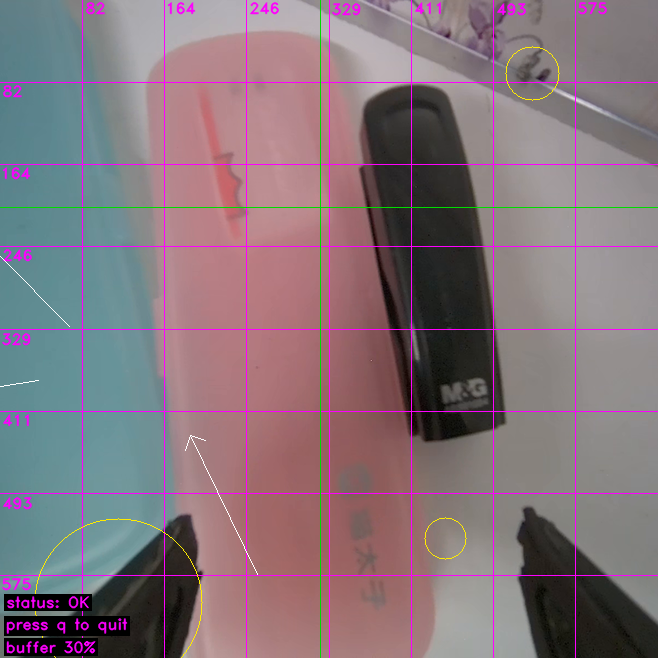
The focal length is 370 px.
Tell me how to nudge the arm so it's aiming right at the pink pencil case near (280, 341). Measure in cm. left: 2.9, up: 2.8
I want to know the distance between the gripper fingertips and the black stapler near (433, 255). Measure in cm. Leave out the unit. 7.6
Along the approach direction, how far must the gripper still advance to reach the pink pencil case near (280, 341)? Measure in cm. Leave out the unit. 4.8
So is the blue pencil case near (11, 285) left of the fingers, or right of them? left
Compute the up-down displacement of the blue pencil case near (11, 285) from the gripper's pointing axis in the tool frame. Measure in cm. up: 4.3
